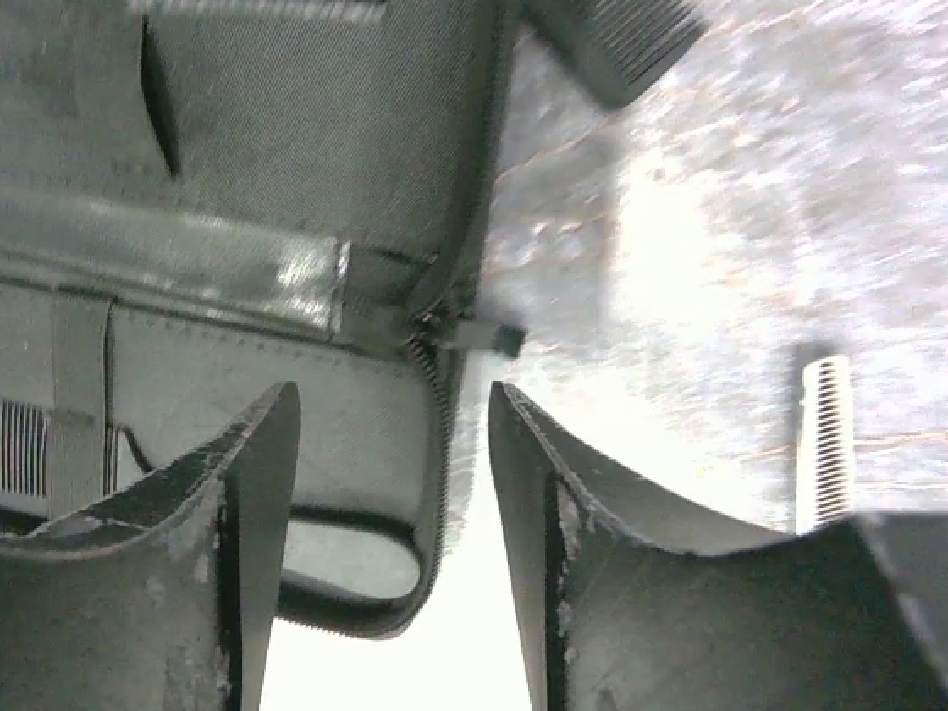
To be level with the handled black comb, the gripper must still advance 6.3 centimetres.
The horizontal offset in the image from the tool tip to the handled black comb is 4.6 centimetres to the right.
